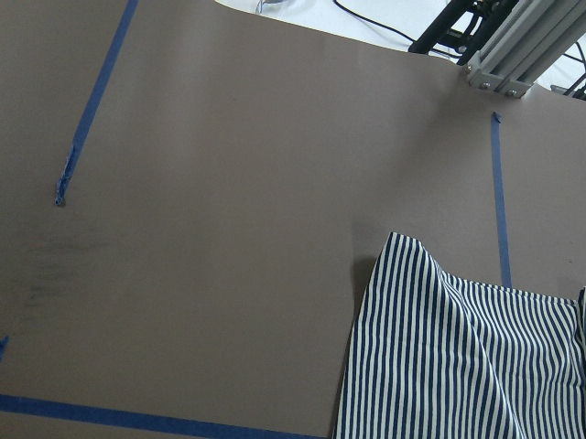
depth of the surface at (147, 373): 30.6 cm.
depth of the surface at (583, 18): 38.9 cm.
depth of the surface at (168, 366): 31.0 cm.
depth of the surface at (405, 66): 47.1 cm.
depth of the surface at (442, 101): 46.2 cm.
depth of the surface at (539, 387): 35.5 cm.
